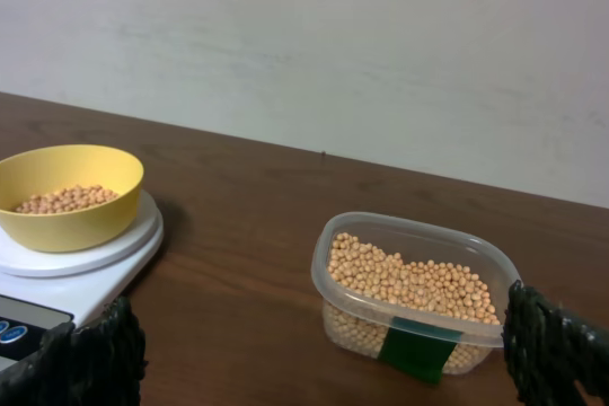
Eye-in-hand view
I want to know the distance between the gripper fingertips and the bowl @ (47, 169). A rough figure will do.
35 cm.
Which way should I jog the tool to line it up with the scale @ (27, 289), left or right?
Left.
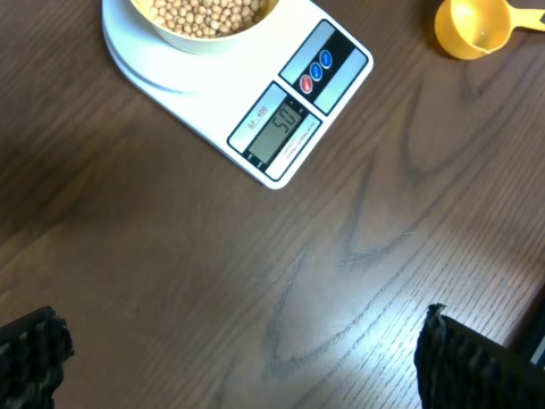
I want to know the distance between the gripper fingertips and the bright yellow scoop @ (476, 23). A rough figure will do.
38 cm.
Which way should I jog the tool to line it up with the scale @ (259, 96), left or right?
Right.
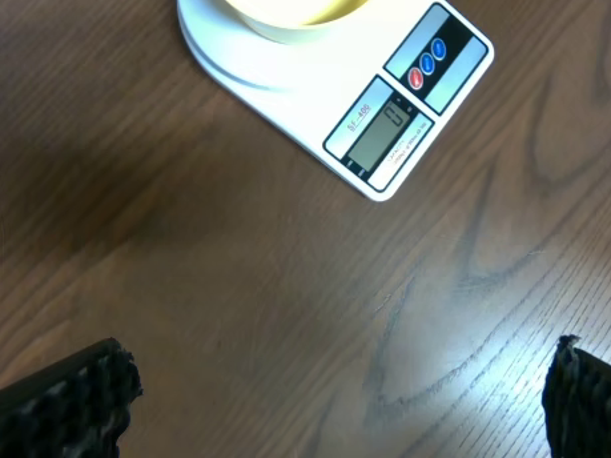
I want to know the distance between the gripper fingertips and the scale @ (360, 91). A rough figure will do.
25 cm.
